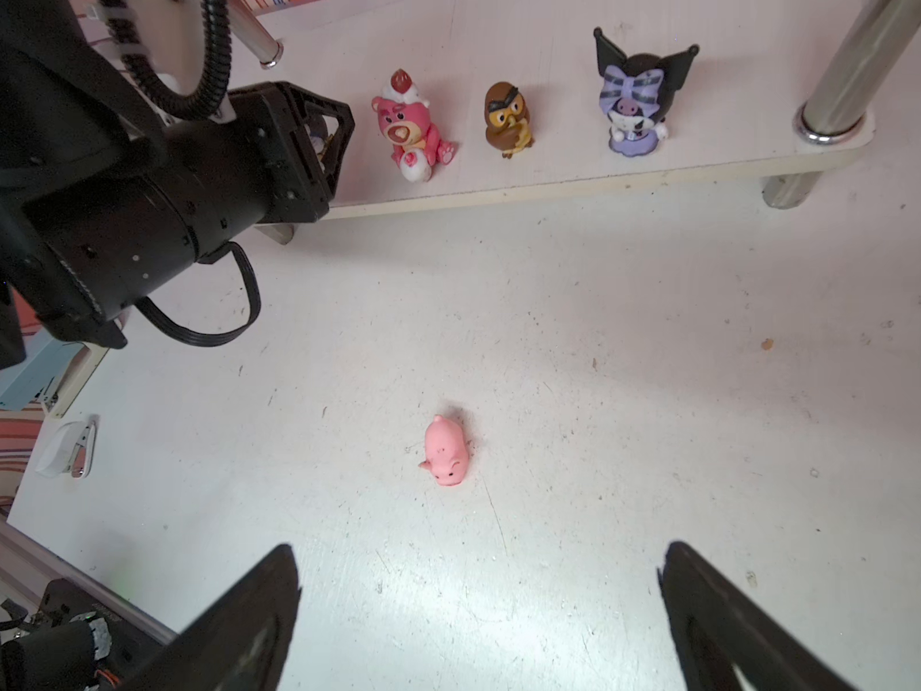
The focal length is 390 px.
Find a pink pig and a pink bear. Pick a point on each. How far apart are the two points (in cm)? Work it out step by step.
Pink pig: at (445, 453), depth ≈ 29.3 cm
Pink bear: at (408, 128), depth ≈ 27.1 cm
Gap across the image ≈ 21.9 cm
Depth gap = 29.3 - 27.1 = 2.2 cm
Straight-line distance = √(gap across the image² + depth gap²) = √(21.9² + 2.2²) = 22.0 cm
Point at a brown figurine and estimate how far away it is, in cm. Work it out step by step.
Location: (506, 119)
Edges: (485, 123), (529, 116)
Apparent size = √((529 - 485)² + (123 - 116)²) = 45 px
True size ≈ 3.0 cm
Depth = focal length × true size / apparent size = 390 × 3.0 / 45 = 26.0 cm
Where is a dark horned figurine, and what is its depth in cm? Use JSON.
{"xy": [641, 96], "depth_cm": 20.4}
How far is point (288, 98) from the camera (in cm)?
21.4
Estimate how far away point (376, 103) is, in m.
0.27
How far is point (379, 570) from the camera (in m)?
0.32
